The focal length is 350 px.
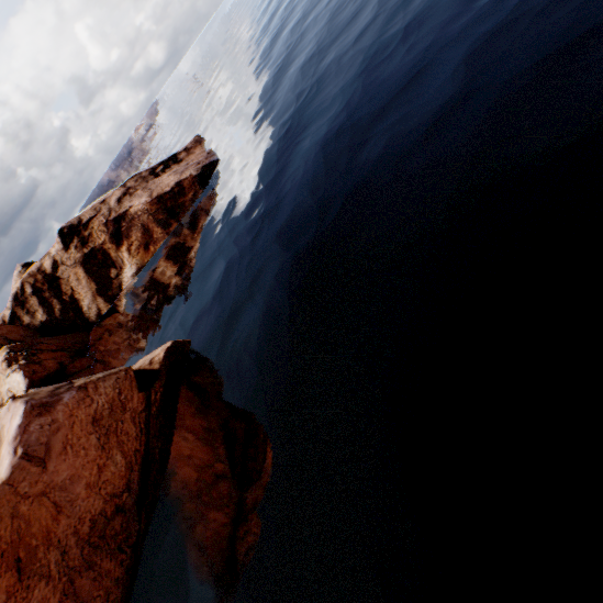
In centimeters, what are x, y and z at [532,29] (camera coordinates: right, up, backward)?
(1046, 1233, -1543)

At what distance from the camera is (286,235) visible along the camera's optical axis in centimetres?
2284

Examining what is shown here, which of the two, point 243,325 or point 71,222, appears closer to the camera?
point 243,325

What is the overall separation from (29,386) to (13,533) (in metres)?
28.7

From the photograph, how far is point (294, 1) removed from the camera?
62.1m

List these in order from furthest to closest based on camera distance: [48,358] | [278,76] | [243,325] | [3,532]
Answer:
[278,76] > [48,358] > [243,325] > [3,532]

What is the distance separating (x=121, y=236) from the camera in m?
46.1

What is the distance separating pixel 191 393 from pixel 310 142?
20.3 metres

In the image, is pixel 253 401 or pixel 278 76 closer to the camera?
pixel 253 401

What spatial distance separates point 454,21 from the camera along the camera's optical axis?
2055 centimetres

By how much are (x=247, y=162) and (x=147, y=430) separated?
27555 millimetres

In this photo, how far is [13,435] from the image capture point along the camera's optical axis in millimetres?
15494

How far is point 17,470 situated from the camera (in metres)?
14.9

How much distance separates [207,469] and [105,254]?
39.0 m

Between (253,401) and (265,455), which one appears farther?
(253,401)

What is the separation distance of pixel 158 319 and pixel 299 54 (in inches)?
1395

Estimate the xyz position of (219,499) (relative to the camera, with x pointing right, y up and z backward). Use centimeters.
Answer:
(-360, -872, -1570)

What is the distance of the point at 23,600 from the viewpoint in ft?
46.1

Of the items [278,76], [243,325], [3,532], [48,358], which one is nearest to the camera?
[3,532]

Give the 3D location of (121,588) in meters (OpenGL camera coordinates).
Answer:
(-8.29, -13.25, -16.67)

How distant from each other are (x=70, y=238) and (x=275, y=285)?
39.1 meters

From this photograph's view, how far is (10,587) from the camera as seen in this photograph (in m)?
13.9

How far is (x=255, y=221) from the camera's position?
90.7ft
